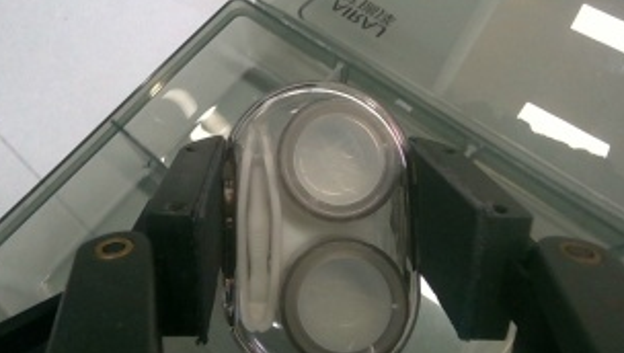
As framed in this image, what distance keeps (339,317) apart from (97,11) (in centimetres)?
19.8

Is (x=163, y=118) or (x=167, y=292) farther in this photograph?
(x=163, y=118)

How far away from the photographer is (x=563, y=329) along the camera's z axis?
0.058 meters

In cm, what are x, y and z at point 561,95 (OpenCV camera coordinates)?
(10.2, -3.4, 19.0)

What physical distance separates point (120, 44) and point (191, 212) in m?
0.167

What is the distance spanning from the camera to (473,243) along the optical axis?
0.073 m

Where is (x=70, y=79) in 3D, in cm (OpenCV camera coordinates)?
(-11.2, -4.5, 19.5)

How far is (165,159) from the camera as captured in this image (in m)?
0.180

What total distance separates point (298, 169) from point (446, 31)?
0.468 ft

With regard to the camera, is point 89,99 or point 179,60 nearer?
point 179,60

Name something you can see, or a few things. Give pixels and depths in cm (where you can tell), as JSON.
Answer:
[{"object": "clear oval case", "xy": [319, 230]}, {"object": "smoky translucent box", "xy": [148, 161], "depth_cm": 17.9}]

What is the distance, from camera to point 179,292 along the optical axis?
2.77 inches

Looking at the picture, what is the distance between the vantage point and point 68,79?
7.69 inches

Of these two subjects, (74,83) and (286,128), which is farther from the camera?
(74,83)

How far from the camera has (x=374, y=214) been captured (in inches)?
3.47

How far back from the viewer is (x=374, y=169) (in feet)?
0.293

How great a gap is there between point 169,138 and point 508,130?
5.45 inches

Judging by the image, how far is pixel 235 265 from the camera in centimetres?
8.7
